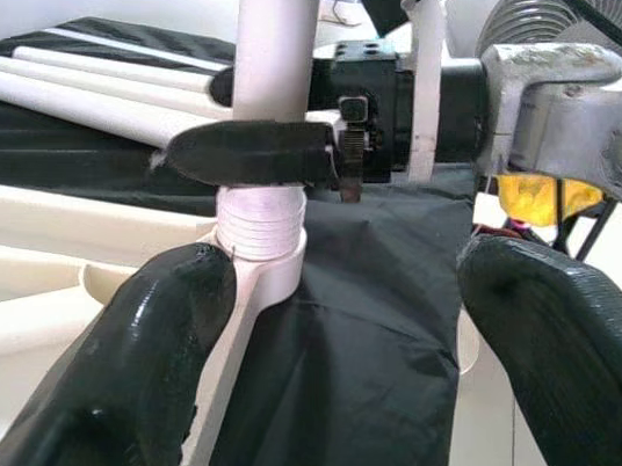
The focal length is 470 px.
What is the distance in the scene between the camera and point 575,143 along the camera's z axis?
18.8 centimetres

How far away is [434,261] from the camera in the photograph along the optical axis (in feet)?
1.24

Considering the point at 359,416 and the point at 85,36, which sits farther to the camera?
the point at 85,36

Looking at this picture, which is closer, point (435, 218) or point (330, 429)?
point (330, 429)

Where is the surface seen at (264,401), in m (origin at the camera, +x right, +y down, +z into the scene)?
(-0.026, 0.093, 0.259)

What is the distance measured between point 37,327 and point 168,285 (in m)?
0.20

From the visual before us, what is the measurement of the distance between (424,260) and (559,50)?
210 millimetres

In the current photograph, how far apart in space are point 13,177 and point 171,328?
41.6 centimetres

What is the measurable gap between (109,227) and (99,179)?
124 millimetres

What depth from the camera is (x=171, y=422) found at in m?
0.07

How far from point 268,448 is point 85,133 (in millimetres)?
367

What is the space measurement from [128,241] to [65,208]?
0.144ft

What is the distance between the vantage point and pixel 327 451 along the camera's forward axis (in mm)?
238

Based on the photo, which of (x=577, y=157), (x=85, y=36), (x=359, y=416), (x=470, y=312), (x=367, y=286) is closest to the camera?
(x=470, y=312)

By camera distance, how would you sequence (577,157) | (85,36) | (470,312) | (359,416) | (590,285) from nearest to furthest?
1. (590,285)
2. (470,312)
3. (577,157)
4. (359,416)
5. (85,36)

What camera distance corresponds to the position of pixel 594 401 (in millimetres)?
62

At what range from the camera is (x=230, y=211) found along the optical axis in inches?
9.95

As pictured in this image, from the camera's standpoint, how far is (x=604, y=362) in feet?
0.20

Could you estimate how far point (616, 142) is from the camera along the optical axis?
18.1 centimetres

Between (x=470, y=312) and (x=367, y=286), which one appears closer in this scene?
(x=470, y=312)

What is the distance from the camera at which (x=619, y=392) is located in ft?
0.19

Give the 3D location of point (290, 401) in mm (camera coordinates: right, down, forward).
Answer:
(-11, 93, 260)

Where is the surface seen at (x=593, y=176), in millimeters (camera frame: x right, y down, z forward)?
(114, -23, 190)
